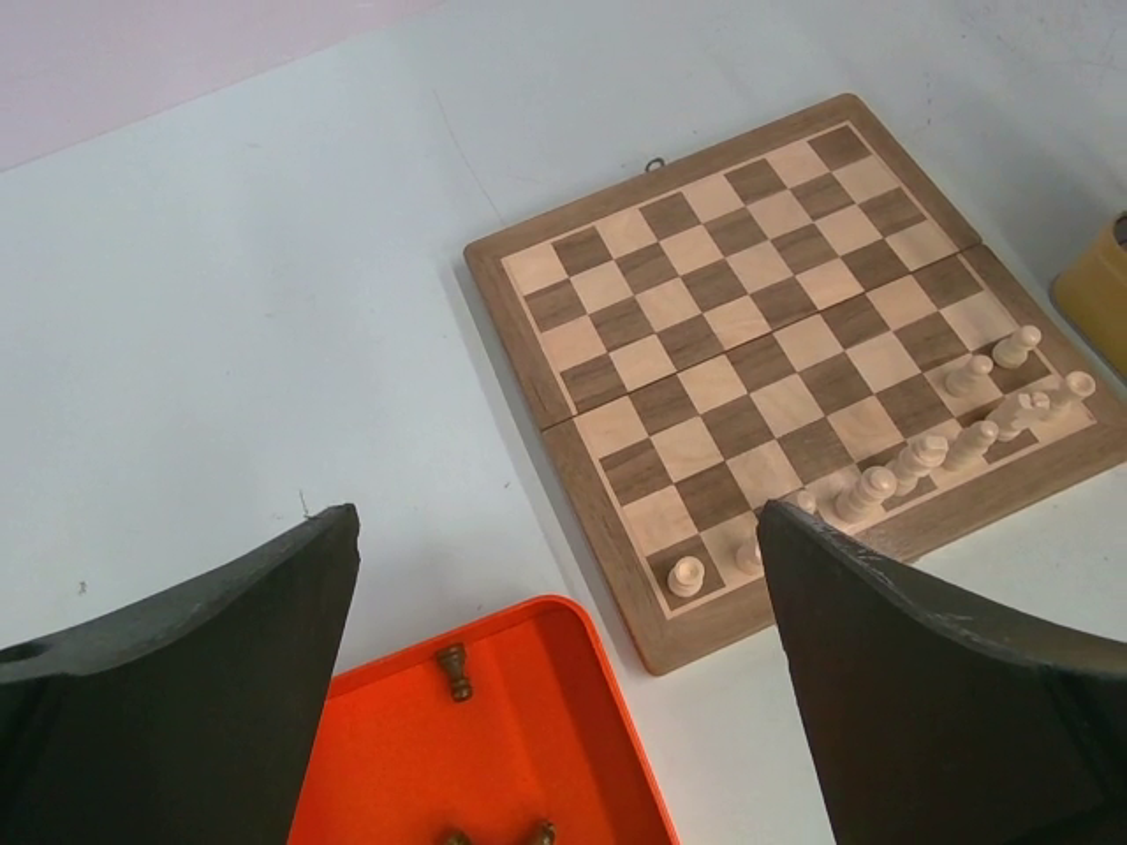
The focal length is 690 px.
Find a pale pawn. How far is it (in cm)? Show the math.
Location: (1011, 352)
Endpoints: (999, 365), (1036, 327)
Apparent size = sqrt((1036 - 999)^2 + (365 - 327)^2) = 53 px
Actual size: about 2.6 cm
Depth = focal length * actual size / apparent size = 690 * 2.6 / 53 = 33.8 cm
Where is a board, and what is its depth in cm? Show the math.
Location: (733, 326)
Endpoints: (556, 464), (998, 264)
Apparent size = sqrt((998 - 556)^2 + (464 - 264)^2) = 485 px
Actual size: about 28.3 cm
Depth = focal length * actual size / apparent size = 690 * 28.3 / 485 = 40.3 cm
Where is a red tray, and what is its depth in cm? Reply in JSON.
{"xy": [409, 766], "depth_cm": 34.5}
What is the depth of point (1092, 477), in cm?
34.8
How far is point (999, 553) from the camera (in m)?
0.360
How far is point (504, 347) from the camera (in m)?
0.411
